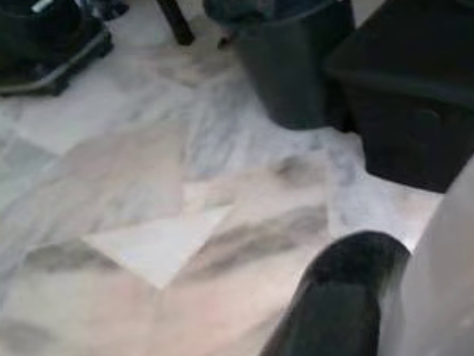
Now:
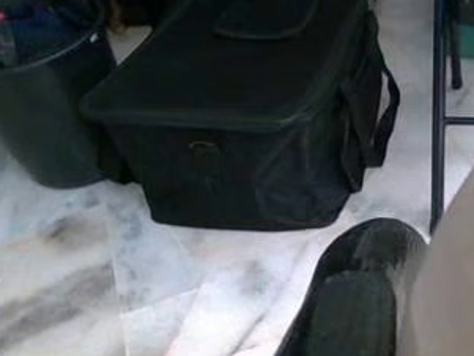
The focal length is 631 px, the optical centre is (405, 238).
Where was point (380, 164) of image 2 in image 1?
out of view
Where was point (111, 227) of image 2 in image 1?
[329, 172]
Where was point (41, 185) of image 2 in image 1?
[275, 123]
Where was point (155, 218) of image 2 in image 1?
[368, 169]
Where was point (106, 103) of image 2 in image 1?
[346, 62]
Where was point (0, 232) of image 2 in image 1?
[239, 161]
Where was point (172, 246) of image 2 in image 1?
[381, 198]
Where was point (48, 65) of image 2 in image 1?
[300, 21]
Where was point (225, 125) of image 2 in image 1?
[451, 97]
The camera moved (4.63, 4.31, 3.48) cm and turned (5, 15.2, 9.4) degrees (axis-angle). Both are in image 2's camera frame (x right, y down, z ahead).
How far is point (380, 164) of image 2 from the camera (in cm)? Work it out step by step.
In image 1: out of view, so can't triangulate
Depth ≈ 108.4 cm
